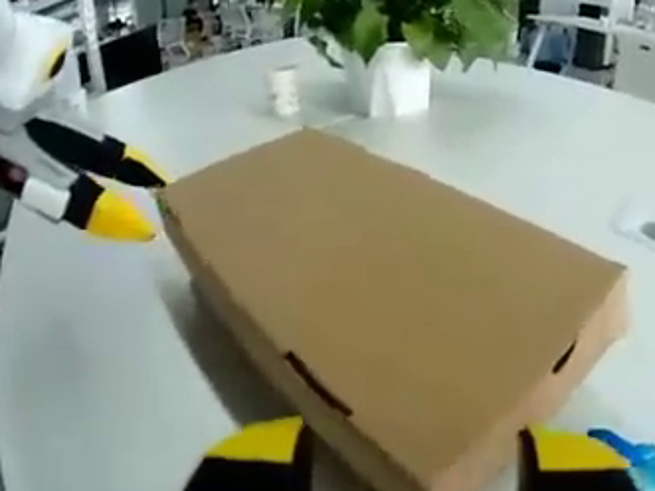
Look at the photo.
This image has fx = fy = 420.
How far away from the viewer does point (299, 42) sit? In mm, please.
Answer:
1522 millimeters
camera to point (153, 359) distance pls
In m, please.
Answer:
0.293 meters
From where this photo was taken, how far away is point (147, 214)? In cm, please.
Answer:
48.1 centimeters
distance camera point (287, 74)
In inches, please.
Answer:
26.8 inches
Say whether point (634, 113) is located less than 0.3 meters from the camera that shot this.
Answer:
No
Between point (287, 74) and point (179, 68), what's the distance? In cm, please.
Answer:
95.4 centimeters
